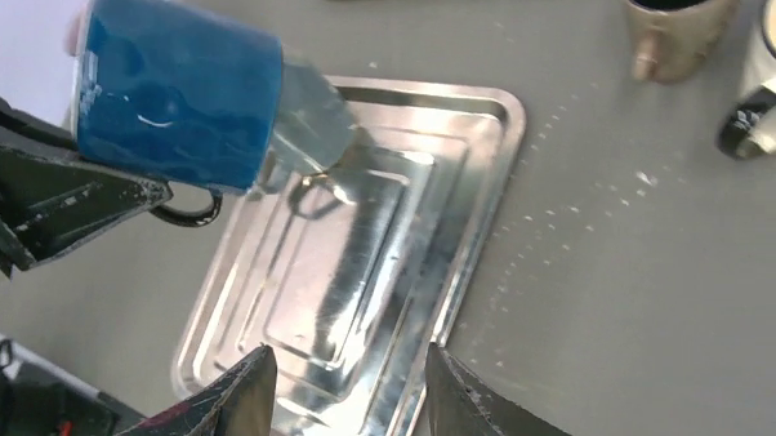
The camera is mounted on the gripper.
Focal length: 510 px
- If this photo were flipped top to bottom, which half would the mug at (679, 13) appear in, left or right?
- right
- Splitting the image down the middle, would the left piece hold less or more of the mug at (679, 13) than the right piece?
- less
